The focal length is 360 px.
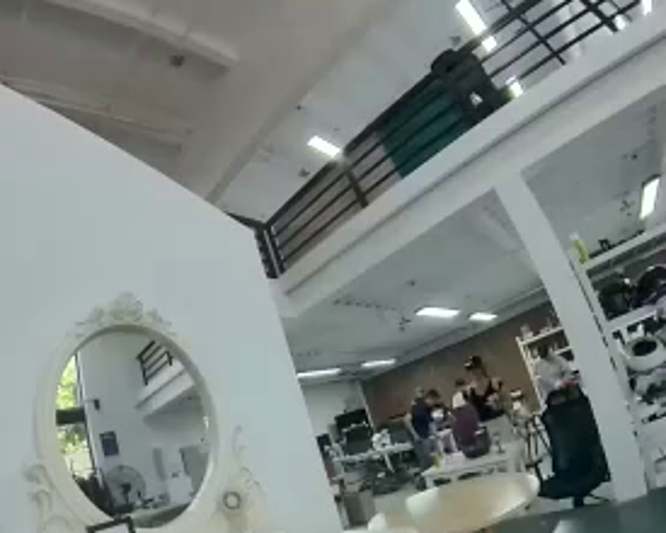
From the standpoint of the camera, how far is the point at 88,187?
1.151m

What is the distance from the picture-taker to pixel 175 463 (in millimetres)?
879

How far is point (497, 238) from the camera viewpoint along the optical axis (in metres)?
3.948

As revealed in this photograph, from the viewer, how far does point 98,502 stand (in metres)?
0.654

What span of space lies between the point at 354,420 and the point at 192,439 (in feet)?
15.392

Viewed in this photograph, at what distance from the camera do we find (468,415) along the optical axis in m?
2.987

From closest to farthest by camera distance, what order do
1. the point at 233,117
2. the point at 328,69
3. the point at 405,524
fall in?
1. the point at 405,524
2. the point at 328,69
3. the point at 233,117

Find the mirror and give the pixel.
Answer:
(129, 425)

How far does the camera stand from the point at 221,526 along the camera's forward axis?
0.817 m

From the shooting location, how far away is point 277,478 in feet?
3.452

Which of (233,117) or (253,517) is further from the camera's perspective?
(233,117)

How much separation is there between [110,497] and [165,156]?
5.377 metres

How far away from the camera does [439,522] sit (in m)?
0.885

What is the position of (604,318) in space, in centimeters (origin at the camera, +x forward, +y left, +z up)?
(224.4, -183.7, -25.7)

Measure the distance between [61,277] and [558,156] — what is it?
122.58 inches

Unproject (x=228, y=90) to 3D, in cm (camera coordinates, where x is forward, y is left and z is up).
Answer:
(494.9, 135.9, 248.7)

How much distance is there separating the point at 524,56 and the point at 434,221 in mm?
1678
